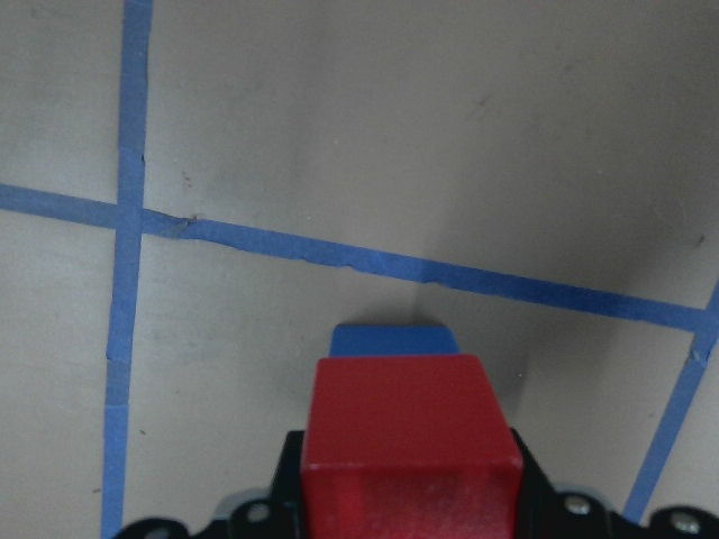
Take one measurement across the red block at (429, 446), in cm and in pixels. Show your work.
True size ≈ 5.0 cm
Endpoints: (303, 446), (517, 446)
Size in the image = 517 - 303 = 214 px
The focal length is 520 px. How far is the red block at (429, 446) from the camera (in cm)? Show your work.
Depth = focal length * true size / size in the image = 520 * 5.0 / 214 = 12.1 cm
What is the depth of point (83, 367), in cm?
22.2
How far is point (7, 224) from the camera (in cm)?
20.4
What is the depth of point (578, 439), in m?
0.231
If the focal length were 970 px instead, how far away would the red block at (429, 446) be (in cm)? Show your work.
Depth = focal length * true size / size in the image = 970 * 5.0 / 214 = 22.7 cm
